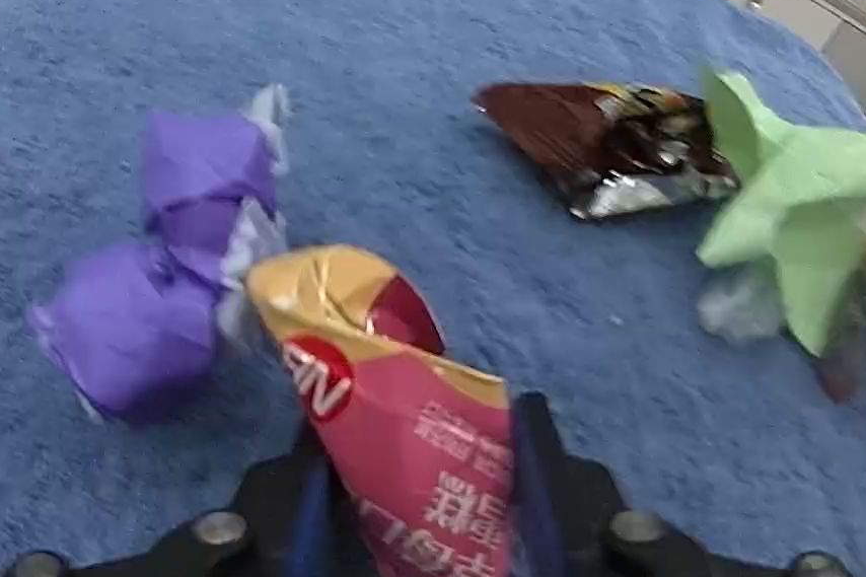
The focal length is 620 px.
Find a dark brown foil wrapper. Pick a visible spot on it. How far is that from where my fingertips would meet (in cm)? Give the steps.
Where the fingertips would meet: at (428, 408), depth ≈ 13.1 cm
Dark brown foil wrapper: at (616, 151), depth ≈ 18.2 cm
Forward = object depth − fingertip depth = 18.2 − 13.1 = 5.1 cm
Right of the fingertips ≈ 5.7 cm
Down from the fingertips ≈ -6.3 cm
Straight-line distance = √(forward² + right² + down²) = √(5.1² + 5.7² + (-6.3)²) = 9.9 cm
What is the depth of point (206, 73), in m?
0.183
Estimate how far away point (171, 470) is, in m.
0.111
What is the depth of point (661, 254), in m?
0.196
